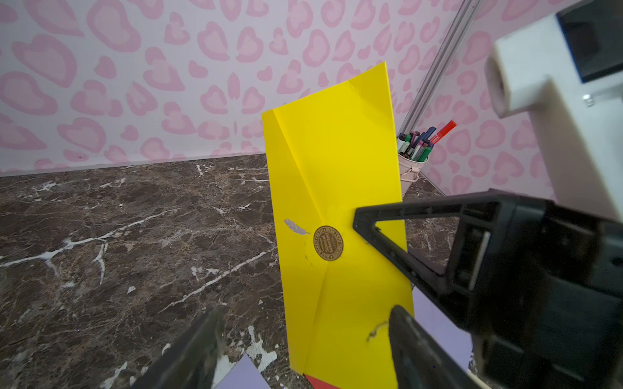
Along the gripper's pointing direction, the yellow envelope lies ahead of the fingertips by 3.4 inches.
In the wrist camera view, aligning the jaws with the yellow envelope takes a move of 0.7 inches to the right and 2.1 inches up.
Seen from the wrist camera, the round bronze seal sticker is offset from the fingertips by 0.6 inches to the right.
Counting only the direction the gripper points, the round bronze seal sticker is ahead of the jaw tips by 2.5 inches.
